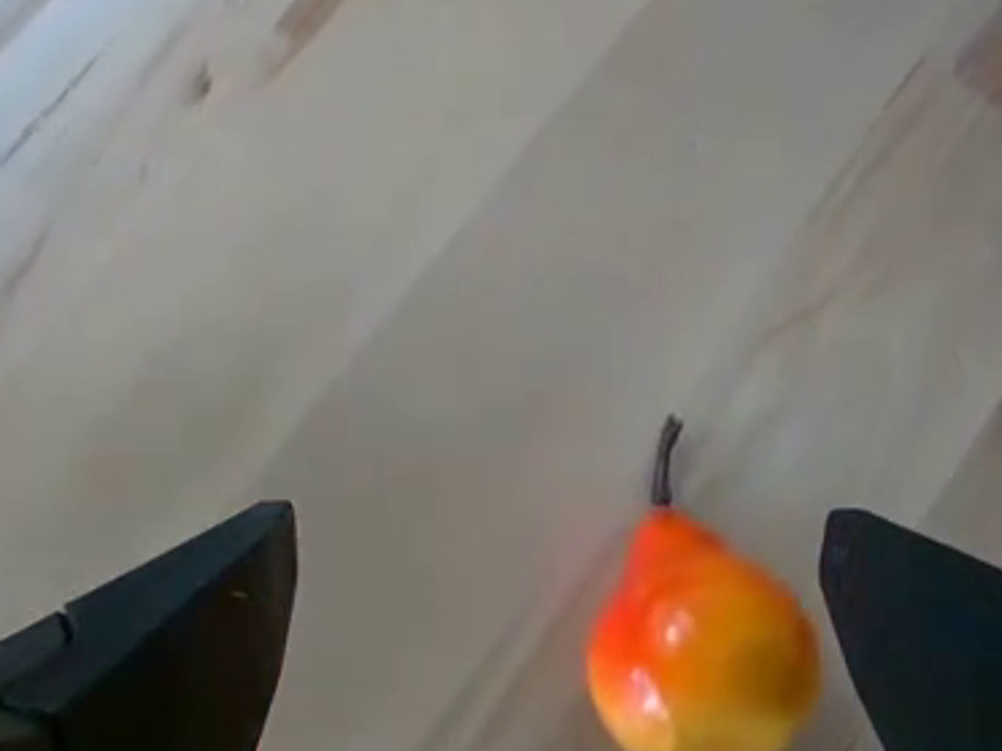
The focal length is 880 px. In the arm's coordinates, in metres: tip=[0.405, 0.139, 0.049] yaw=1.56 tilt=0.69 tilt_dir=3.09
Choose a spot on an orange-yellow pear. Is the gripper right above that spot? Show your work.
Orange-yellow pear: pixel (700, 652)
Going straight down, the gripper lands at: (543, 591)
Gap right in the image ≈ 0.017 m
Gap up in the image ≈ -0.011 m
Image right, in the arm's axes = (cos(yaw), sin(yaw)) = (cos(1.56), sin(1.56)) = (0.011, 1.000)
Image up, in the arm's axes = (-sin(yaw), cos(yaw)) = (-1.000, 0.011)
Move = gap right × image right + gap up × image up = 0.017 × (0.011, 1.000) + (-0.011) × (-1.000, 0.011) = (0.011, 0.017) m
Target = tip + move = (0.405, 0.139) + (0.011, 0.017) = (0.416, 0.156) m
Length of the move = √(0.011² + 0.017²) = 0.02025 m
Lined up (within 0.02 m)? 0.02025 ≥ 0.02, so no
